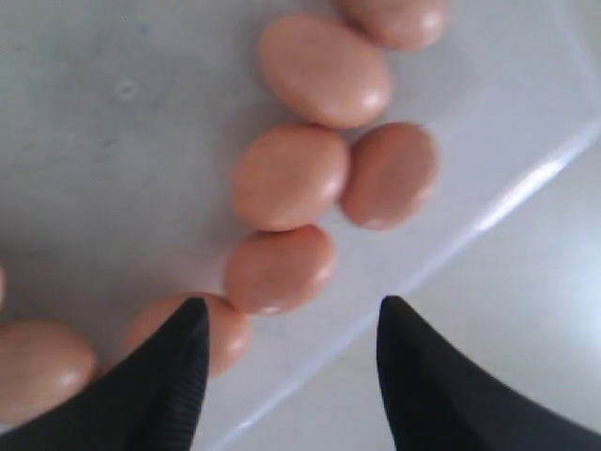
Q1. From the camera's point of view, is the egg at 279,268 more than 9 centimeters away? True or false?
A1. True.

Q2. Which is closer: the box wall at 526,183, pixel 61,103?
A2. Going with pixel 61,103.

